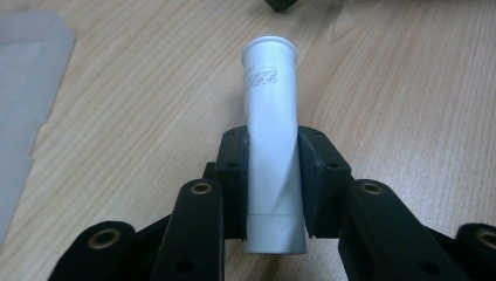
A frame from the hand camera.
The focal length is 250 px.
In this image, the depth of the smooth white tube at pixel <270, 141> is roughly 9.5 cm.
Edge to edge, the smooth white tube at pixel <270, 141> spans 1.8 cm.
